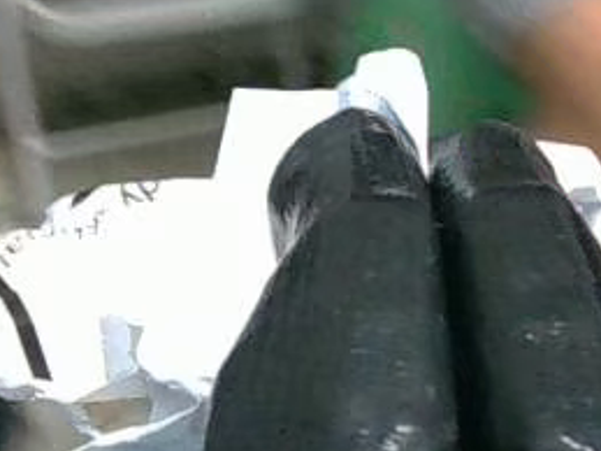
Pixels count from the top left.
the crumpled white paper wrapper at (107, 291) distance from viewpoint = 116 millimetres
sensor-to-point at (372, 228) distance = 70 millimetres
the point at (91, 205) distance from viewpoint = 127 millimetres
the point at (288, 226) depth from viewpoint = 90 millimetres
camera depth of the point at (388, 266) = 66 millimetres
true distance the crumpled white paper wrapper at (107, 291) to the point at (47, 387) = 13 millimetres
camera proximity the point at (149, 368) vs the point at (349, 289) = the point at (349, 289)
